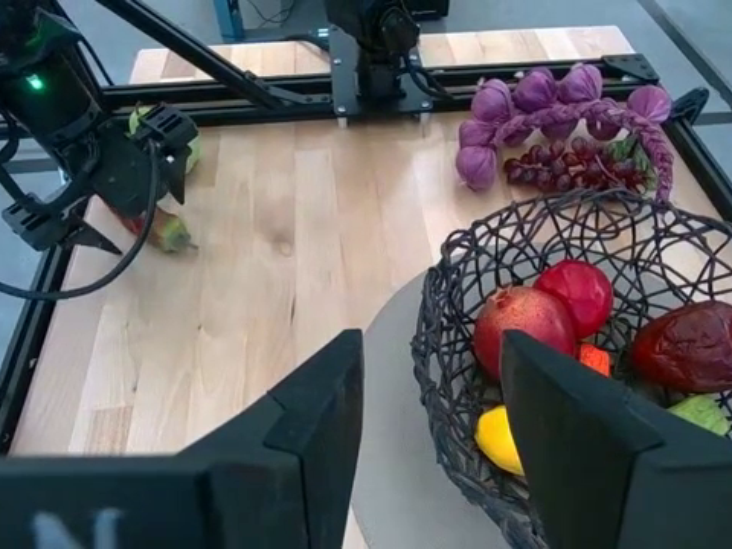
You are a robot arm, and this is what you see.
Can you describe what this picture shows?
A robot's gripper is over a wooden table with a dark woven basket of fruit, a braid of purple bulbs, some dark red grapes and another robot arm on the left.
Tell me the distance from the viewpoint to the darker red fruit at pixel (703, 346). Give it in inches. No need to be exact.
I'd say 14 inches.
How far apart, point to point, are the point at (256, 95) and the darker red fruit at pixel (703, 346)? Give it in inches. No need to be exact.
Looks like 22 inches.
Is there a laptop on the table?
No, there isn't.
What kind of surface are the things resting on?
They are on a light wooden tabletop.
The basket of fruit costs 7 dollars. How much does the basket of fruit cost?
7 dollars
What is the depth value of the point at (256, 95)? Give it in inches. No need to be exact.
It's 25 inches away.
